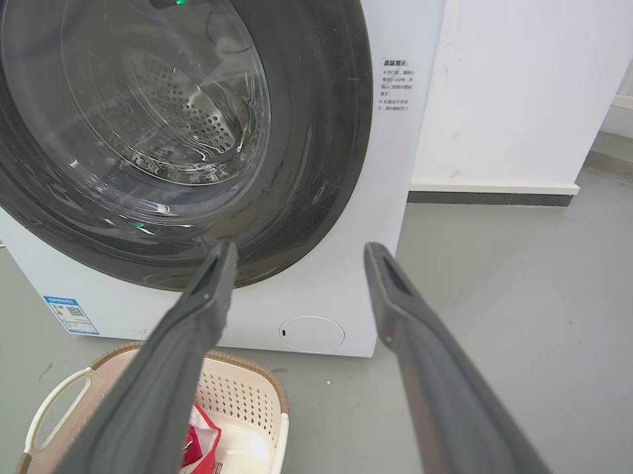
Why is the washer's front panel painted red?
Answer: It isn't red, the front panel is white.
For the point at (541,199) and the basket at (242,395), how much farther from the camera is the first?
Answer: 561 mm
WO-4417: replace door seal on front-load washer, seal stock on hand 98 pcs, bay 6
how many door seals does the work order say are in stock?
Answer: The work order lists 98 pcs on hand.
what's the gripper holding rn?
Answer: Nothing, it's empty
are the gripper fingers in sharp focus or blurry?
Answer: Blurry, especially toward the bottom
